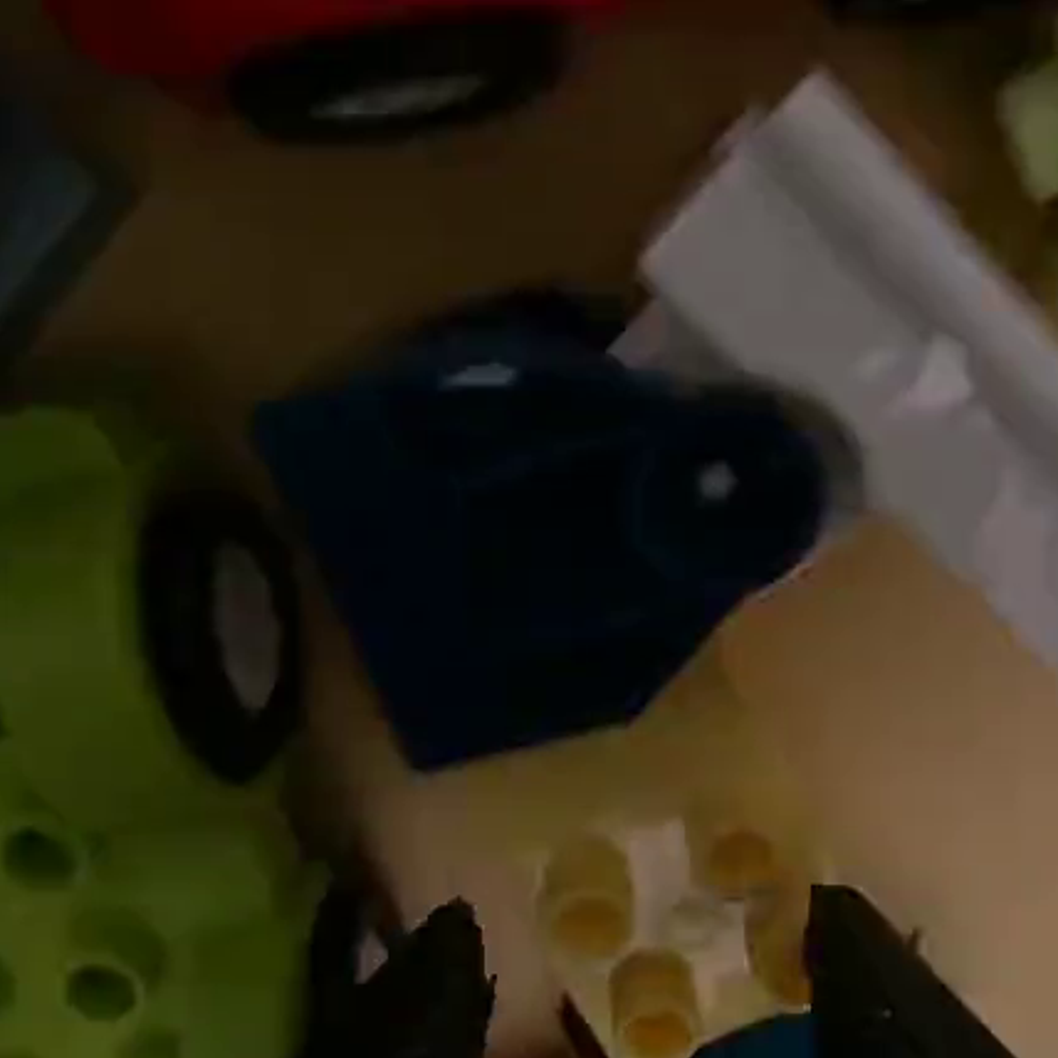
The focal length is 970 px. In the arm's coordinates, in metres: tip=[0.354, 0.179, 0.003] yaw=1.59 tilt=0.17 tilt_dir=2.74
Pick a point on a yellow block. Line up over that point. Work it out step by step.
Yellow block: at (700, 930)
Going straight down, the gripper lands at: (647, 916)
Offset right in the picture ≈ 0.006 m
Offset up in the picture ≈ -0.002 m
Picture right, in the arm's axes = (cos(yaw), sin(yaw)) = (cos(1.59), sin(1.59)) = (-0.019, 1.000)
Picture up, in the arm's axes = (-sin(yaw), cos(yaw)) = (-1.000, -0.019)
Move = offset right · picture right + offset up · picture up = 0.006 · (-0.019, 1.000) + (-0.002) · (-1.000, -0.019) = (0.002, 0.006) m
Target = tip + move = (0.354, 0.179) + (0.002, 0.006) = (0.356, 0.185) m
Length of the move = √(0.002² + 0.006²) = 0.006 m
Lined up already (within 0.02 m)? 0.006 < 0.02, so yes
